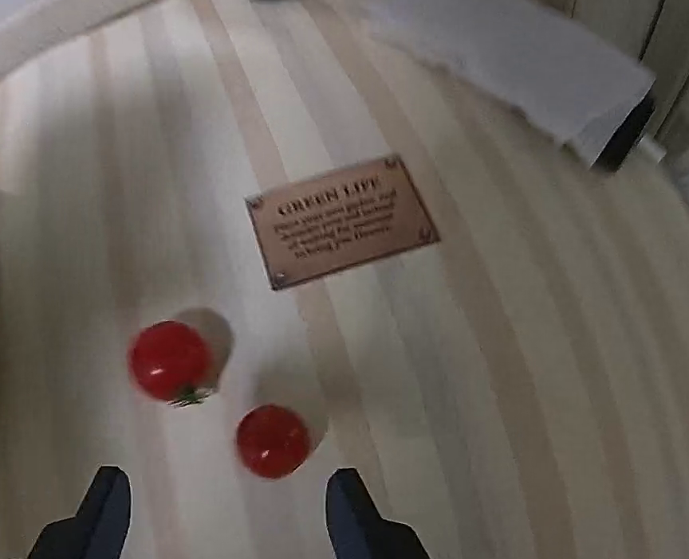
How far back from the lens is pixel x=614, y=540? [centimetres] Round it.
15 centimetres
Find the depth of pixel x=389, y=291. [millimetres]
195 millimetres
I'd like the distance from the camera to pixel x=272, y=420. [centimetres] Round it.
16 centimetres
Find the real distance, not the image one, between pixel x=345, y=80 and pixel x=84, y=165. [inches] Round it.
6 inches
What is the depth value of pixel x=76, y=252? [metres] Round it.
0.21 metres
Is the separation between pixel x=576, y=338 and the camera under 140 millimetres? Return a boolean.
False
